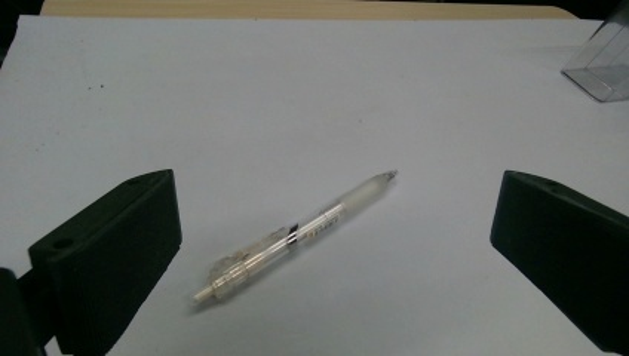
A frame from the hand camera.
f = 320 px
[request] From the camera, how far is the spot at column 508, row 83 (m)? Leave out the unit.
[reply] 0.339
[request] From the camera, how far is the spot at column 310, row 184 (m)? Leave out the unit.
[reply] 0.212
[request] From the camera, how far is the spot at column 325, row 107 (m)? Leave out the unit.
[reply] 0.265
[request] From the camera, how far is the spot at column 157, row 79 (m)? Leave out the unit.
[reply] 0.255
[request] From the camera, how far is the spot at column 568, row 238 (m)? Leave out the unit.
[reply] 0.070
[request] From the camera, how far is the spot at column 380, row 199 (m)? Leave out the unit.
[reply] 0.214
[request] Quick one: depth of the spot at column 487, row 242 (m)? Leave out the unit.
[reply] 0.206
